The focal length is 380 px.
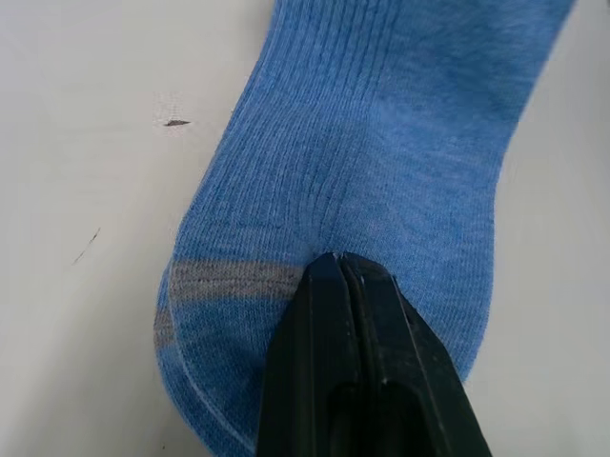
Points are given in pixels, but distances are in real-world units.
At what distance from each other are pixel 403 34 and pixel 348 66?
0.019 meters

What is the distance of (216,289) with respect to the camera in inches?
3.24

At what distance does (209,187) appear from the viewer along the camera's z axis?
93 mm

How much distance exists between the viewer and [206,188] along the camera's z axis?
9.3 cm

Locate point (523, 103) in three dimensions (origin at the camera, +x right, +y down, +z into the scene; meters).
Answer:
(0.067, -0.039, 0.117)

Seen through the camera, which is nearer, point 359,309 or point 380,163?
point 359,309

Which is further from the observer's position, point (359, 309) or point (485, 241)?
point (485, 241)

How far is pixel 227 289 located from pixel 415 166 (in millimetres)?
64

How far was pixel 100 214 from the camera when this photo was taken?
0.105m

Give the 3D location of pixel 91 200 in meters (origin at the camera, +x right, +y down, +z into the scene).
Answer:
(-0.065, -0.007, 0.106)

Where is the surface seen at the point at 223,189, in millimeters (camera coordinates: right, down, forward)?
(-22, -9, 92)

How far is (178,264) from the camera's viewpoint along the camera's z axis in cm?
8.5

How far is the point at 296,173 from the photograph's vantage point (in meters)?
0.096

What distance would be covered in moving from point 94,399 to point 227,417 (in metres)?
0.041

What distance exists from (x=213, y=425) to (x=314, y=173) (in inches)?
2.50

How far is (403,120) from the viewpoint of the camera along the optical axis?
0.111 meters

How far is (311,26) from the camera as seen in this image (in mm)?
104

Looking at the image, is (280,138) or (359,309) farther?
(280,138)

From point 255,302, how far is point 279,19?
7.9cm

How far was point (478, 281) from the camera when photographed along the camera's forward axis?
10.4cm

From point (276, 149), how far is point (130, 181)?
47 millimetres
